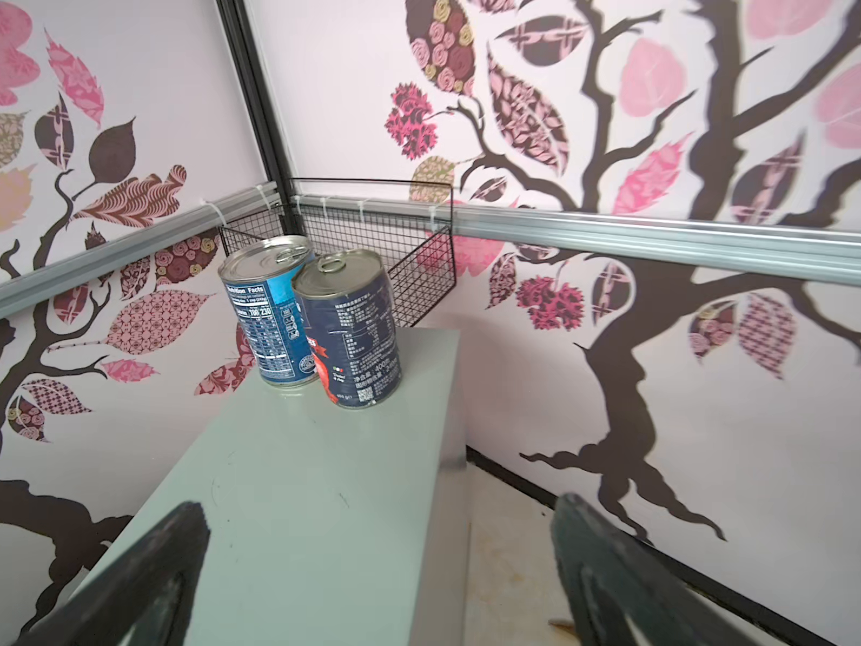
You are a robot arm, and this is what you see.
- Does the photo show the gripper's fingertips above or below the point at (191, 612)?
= above
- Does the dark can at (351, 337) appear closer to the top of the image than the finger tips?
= yes
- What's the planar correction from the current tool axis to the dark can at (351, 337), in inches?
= left by 0.7 and down by 2.1
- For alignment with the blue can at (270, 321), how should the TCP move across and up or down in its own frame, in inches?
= left by 3.5 and down by 2.4
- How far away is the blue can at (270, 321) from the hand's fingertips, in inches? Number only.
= 9.3
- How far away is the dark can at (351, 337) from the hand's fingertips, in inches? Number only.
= 7.2
